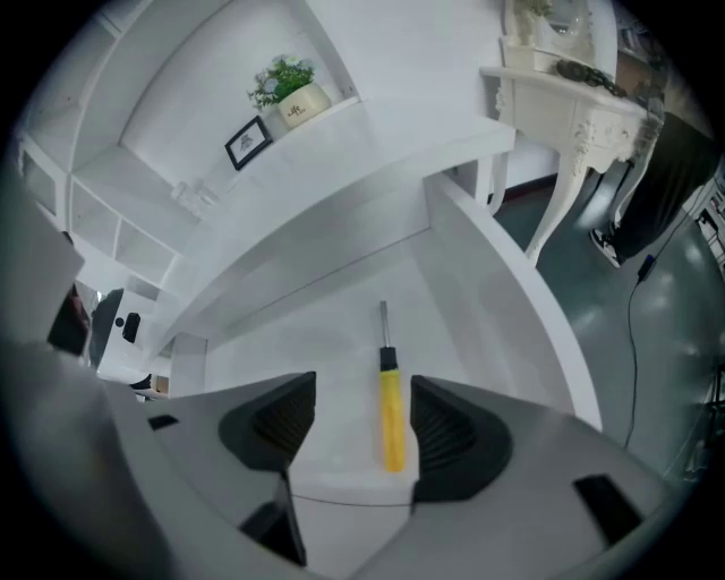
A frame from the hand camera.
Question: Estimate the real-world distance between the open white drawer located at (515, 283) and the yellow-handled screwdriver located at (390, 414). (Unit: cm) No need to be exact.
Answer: 14cm.

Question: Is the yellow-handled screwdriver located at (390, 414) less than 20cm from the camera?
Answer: Yep.

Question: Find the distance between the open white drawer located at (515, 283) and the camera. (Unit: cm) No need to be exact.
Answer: 8cm.

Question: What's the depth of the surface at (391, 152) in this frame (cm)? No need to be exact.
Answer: 9cm.

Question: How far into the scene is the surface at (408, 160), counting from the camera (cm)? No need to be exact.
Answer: 8cm.

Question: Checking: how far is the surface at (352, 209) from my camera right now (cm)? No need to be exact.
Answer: 9cm.

